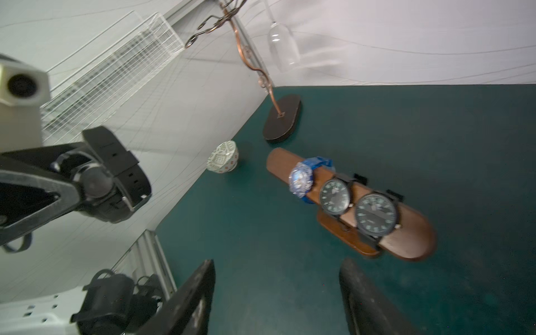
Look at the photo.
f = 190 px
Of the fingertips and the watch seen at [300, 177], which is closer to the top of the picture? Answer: The watch seen at [300, 177] is closer to the top edge than the fingertips.
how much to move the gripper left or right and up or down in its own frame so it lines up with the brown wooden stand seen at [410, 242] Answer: Move the gripper 12.3cm to the right and 4.9cm down.
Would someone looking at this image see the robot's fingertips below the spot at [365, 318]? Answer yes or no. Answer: No.
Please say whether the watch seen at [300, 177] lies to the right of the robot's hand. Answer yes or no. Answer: Yes
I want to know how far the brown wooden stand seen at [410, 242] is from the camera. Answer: 17.1cm from the camera.
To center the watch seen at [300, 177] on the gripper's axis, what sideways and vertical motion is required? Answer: To center the watch seen at [300, 177] on the tool axis, the gripper moves 3.4cm to the right and 4.1cm down.
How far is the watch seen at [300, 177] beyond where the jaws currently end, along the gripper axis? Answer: Estimated 15.6cm.
